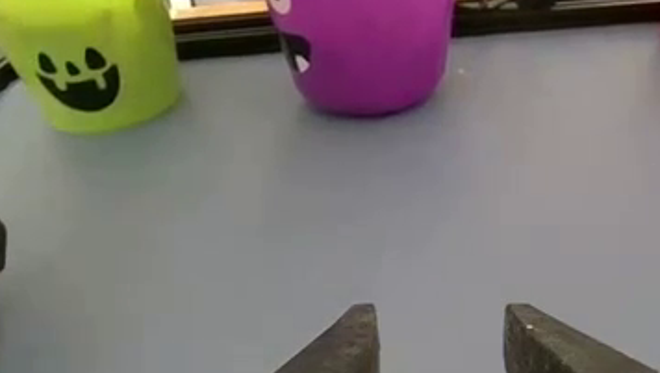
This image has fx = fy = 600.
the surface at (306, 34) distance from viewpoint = 405 millimetres
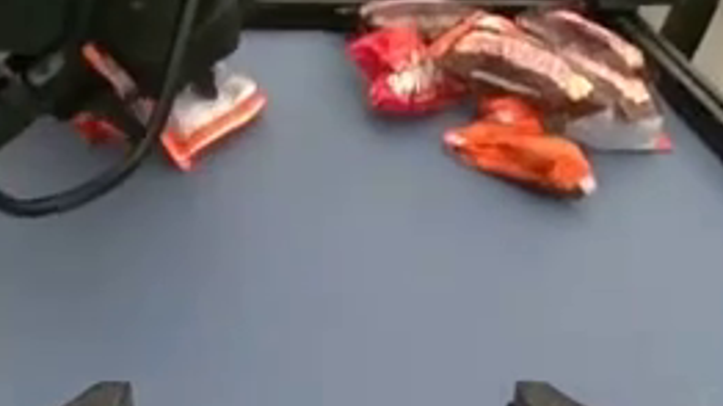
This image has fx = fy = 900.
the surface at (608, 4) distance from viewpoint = 631 millimetres
